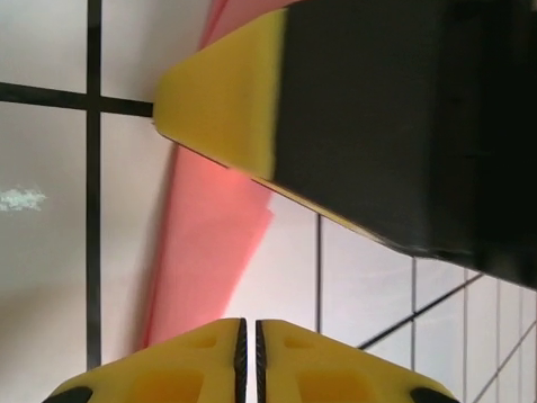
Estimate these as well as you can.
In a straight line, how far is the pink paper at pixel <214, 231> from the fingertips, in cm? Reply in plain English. Distance from the claw tips to the pink paper at pixel <214, 231> is estimated at 5 centimeters.
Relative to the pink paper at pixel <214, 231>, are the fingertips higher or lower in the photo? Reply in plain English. The fingertips are lower in the photo.
